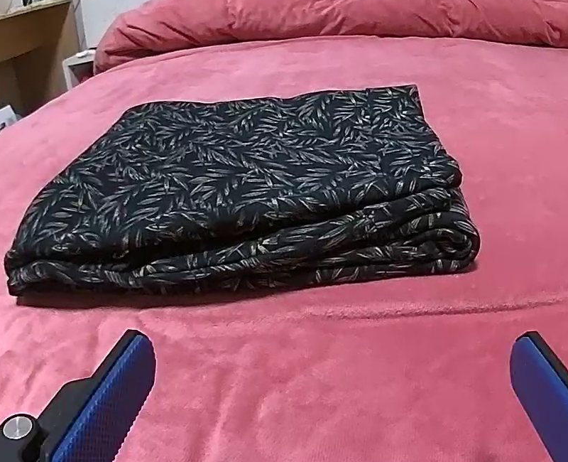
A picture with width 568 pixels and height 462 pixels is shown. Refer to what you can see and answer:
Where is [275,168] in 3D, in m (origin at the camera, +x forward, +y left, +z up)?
(0.292, 0.006, 0.042)

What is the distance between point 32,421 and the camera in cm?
7.2

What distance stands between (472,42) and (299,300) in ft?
3.327

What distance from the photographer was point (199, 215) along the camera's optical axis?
245 millimetres

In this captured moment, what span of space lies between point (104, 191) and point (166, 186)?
0.049 m

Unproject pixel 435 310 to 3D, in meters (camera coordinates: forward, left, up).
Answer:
(0.229, -0.082, -0.044)

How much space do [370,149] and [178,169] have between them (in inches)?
5.31

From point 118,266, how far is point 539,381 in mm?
229

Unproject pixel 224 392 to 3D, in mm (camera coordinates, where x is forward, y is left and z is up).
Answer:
(199, 29, -77)

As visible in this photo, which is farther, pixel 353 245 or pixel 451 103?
pixel 451 103

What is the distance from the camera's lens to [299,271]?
0.833ft

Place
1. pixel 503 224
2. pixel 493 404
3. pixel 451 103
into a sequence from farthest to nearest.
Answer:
1. pixel 451 103
2. pixel 503 224
3. pixel 493 404

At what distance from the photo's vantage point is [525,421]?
161 millimetres

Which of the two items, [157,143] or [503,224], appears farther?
[157,143]

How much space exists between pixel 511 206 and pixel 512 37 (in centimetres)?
98.0

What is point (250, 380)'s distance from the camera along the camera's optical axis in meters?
0.204

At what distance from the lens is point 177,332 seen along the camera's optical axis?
9.25 inches

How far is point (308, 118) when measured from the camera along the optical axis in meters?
0.356

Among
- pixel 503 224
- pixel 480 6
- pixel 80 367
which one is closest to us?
pixel 80 367

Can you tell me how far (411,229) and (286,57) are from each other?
2.361ft

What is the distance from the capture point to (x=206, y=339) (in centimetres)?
22.9

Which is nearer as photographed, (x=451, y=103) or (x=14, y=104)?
(x=451, y=103)

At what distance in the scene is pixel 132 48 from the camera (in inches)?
45.56
